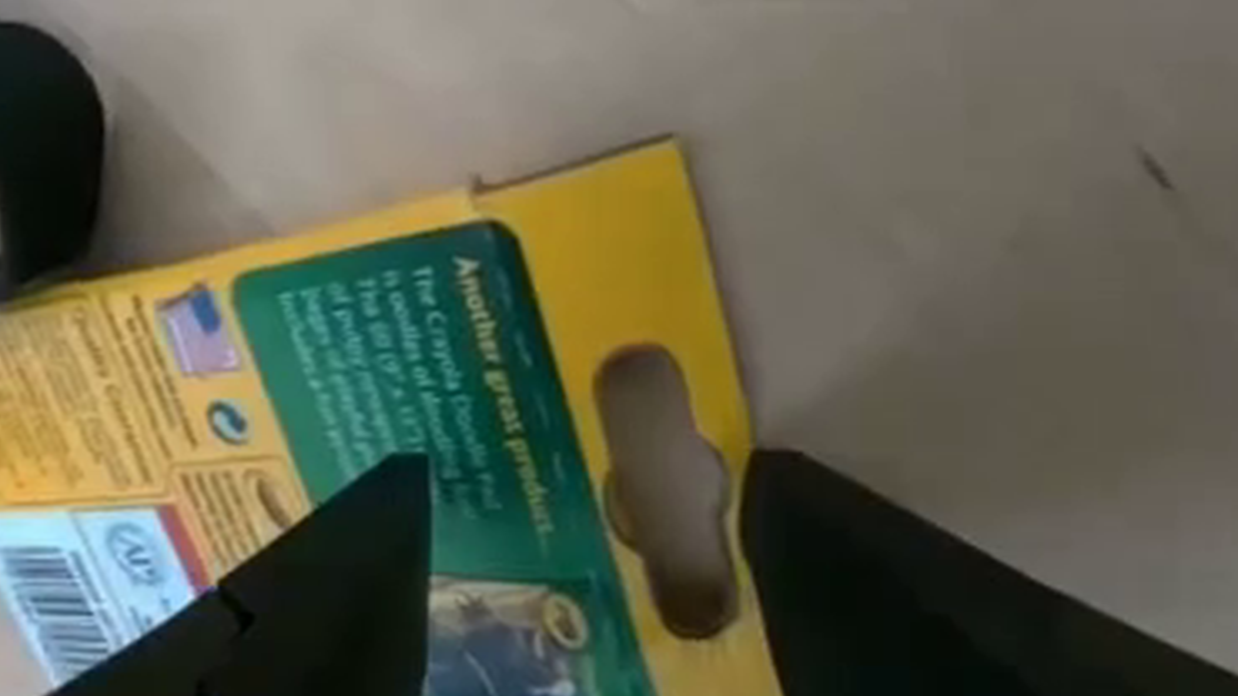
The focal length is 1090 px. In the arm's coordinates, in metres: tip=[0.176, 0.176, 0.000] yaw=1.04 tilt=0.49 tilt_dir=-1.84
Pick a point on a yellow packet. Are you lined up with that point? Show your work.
Yellow packet: pixel (490, 440)
Spot straight below the gripper: (591, 492)
Gap right in the picture ≈ -0.011 m
Gap up in the picture ≈ 0.004 m
Picture right, in the arm's axes = (cos(yaw), sin(yaw)) = (cos(1.04), sin(1.04)) = (0.506, 0.862)
Picture up, in the arm's axes = (-sin(yaw), cos(yaw)) = (-0.862, 0.506)
Move = gap right × picture right + gap up × picture up = -0.011 × (0.506, 0.862) + 0.004 × (-0.862, 0.506) = (-0.009, -0.007) m
Target = tip + move = (0.176, 0.176) + (-0.009, -0.007) = (0.167, 0.169) m
Length of the move = √((-0.009)² + (-0.007)²) = 0.011 m
Lined up (within 0.02 m)? 0.011 < 0.02, so yes
